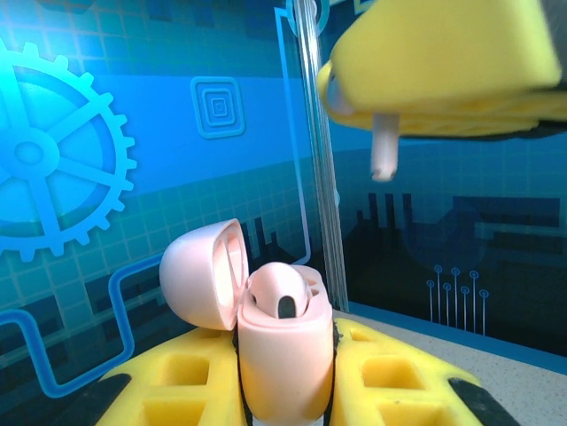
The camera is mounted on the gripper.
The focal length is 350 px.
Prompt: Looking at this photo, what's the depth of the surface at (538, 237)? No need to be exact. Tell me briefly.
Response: The surface at (538, 237) sits about 62 centimetres away.

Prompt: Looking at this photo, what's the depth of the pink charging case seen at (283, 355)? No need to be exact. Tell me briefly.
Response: The pink charging case seen at (283, 355) sits about 7 centimetres away.

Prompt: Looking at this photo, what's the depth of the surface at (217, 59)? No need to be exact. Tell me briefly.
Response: The surface at (217, 59) sits about 67 centimetres away.

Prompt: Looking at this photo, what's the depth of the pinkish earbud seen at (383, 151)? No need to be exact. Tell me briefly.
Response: The pinkish earbud seen at (383, 151) sits about 8 centimetres away.

